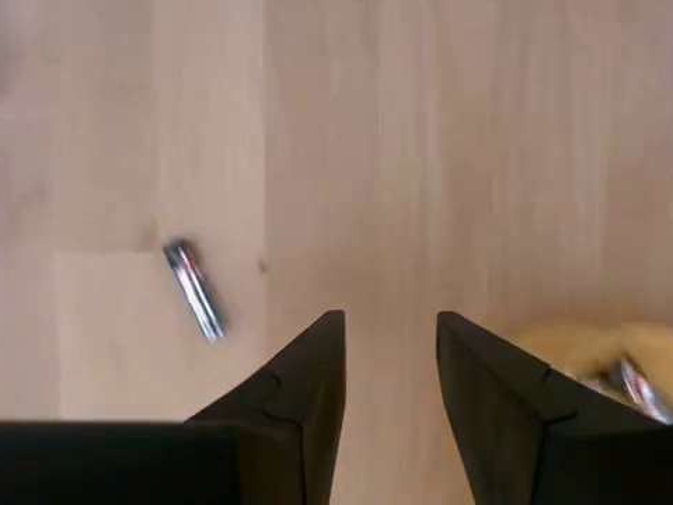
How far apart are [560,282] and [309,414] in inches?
6.02

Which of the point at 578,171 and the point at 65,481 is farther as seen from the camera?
the point at 578,171

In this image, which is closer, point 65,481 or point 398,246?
point 65,481

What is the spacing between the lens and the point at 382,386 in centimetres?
19.1

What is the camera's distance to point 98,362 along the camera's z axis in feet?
0.66

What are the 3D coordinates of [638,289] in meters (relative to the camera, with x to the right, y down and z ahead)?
(0.124, 0.015, 0.180)

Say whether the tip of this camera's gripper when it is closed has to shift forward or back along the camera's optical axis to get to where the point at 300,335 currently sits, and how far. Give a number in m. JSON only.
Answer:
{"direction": "back", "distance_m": 0.017}

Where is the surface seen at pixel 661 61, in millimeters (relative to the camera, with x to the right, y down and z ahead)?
(129, -76, 174)

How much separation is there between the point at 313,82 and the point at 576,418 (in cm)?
16.2

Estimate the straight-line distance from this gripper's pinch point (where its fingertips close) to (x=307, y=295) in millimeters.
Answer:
87

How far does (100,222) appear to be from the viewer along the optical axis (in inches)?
7.76

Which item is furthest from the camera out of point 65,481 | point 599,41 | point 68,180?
point 68,180

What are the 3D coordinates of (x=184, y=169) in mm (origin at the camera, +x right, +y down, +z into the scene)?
(-63, -35, 193)

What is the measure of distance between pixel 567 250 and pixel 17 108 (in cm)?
23.7

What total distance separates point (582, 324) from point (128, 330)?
19.2 cm

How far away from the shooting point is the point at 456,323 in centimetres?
10.0

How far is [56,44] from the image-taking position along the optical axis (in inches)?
7.63

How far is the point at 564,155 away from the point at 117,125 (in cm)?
18.5

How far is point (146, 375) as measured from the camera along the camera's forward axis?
0.654 ft

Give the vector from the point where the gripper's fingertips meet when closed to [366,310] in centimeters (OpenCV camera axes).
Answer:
(-0.2, 0.4, 8.1)

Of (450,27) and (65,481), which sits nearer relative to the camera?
(65,481)

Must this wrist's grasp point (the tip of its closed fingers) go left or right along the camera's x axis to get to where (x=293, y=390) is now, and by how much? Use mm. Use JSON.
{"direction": "left", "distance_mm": 21}

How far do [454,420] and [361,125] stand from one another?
5.03 inches

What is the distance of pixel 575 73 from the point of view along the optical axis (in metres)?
0.18

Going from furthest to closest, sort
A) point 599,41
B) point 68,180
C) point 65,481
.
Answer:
1. point 68,180
2. point 599,41
3. point 65,481

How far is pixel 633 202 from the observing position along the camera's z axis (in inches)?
7.00

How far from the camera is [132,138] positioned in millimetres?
194
